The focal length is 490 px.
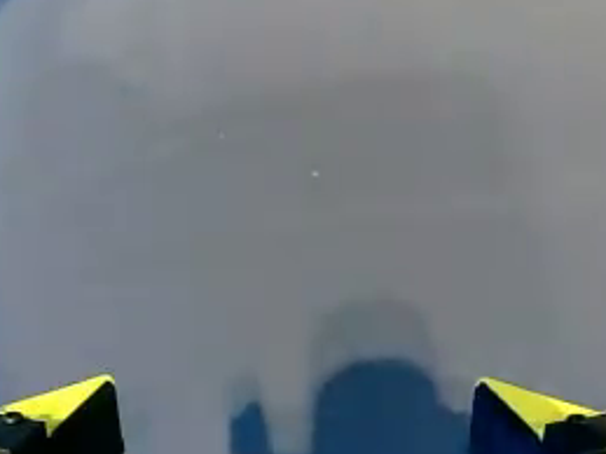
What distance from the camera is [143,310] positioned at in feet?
0.902

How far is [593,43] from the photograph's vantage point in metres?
0.273

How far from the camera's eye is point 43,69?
33.2 cm

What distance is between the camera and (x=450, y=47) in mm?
286

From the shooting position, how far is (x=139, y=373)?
0.266m

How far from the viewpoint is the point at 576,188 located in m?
0.255

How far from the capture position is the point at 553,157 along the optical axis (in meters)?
0.261

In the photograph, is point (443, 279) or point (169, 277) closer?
point (443, 279)

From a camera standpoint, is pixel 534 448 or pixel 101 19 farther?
pixel 101 19

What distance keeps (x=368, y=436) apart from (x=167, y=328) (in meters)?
0.127

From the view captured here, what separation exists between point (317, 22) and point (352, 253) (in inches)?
6.10

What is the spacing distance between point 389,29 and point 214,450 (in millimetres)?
276

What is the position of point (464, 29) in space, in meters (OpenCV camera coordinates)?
(0.105, -0.127, 0.288)

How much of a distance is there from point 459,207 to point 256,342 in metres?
0.134

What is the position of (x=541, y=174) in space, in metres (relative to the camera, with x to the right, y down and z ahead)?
(0.138, -0.029, 0.260)

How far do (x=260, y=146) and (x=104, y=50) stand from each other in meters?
0.152

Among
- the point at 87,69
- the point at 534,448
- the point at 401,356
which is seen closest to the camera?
the point at 534,448

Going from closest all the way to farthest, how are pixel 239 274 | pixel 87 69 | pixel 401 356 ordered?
pixel 401 356 → pixel 239 274 → pixel 87 69

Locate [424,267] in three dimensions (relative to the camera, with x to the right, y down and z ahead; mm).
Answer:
(65, 22, 258)

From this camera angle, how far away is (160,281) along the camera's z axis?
27.8 centimetres

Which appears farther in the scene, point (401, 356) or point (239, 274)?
point (239, 274)

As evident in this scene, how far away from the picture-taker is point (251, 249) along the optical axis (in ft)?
0.901

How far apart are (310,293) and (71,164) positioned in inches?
7.22
